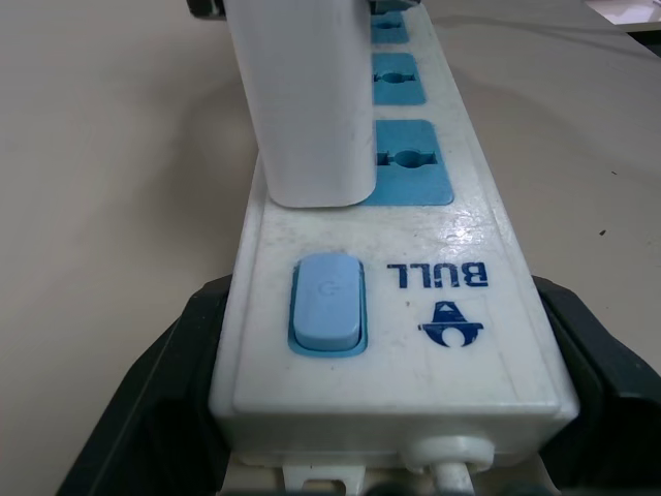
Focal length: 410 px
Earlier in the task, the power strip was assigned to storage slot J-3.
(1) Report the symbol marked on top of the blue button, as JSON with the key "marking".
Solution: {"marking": "power symbol"}
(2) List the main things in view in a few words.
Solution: Power strip, white plug-in adapter, black gripper fingers, pale tabletop
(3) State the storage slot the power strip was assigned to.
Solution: The power strip was assigned to storage slot J-3.
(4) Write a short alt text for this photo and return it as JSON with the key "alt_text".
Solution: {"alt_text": "A white power strip with blue sockets and a white adapter on it, seen between black gripper fingers over a pale surface."}
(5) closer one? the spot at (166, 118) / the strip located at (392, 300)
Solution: the strip located at (392, 300)
